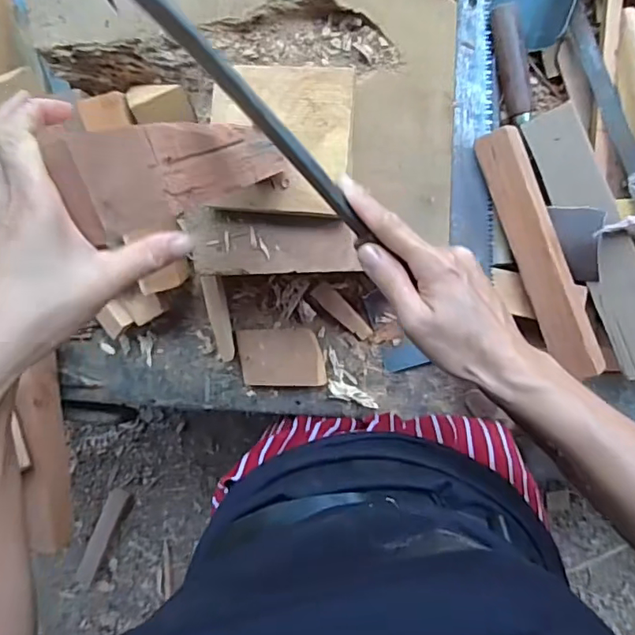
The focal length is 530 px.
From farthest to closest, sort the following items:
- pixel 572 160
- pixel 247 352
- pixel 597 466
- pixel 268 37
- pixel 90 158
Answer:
1. pixel 247 352
2. pixel 572 160
3. pixel 268 37
4. pixel 597 466
5. pixel 90 158

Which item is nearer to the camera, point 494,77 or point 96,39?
point 96,39

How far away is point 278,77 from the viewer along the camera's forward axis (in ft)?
1.62

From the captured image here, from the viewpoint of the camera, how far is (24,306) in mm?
257

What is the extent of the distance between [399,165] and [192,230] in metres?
0.23

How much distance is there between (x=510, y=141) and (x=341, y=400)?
0.38m

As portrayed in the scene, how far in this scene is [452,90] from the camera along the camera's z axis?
2.013 ft

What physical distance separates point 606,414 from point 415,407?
0.38 metres

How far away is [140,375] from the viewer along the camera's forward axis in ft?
2.43

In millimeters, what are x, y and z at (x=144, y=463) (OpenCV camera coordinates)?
(-474, 398, 1486)

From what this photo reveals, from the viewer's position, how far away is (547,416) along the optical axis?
32.3cm

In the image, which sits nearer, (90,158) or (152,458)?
(90,158)

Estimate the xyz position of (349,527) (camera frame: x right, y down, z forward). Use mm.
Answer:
(17, 111, 287)

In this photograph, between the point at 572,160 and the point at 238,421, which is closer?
the point at 572,160

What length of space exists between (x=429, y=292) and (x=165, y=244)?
16.4cm

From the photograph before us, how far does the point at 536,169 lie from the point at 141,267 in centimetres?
48.8

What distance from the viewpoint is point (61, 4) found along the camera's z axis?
53.8cm

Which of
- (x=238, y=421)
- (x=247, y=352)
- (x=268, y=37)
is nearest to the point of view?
(x=268, y=37)

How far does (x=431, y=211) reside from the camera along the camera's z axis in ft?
2.00

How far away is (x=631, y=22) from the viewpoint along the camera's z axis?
1.823ft

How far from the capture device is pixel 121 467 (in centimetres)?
150.1

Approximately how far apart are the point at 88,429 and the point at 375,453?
129.4 centimetres

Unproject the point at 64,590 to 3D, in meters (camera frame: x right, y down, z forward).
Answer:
(-0.697, 0.749, 1.518)
